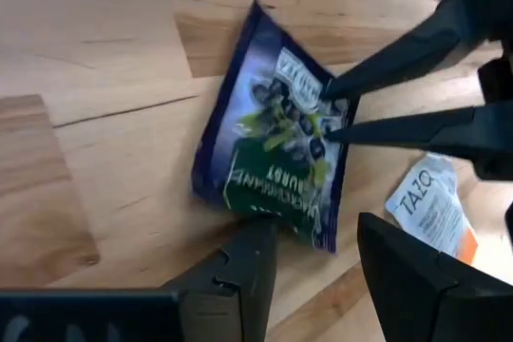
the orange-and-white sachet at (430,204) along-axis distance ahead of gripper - 5 cm.
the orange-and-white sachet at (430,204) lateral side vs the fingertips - Right.
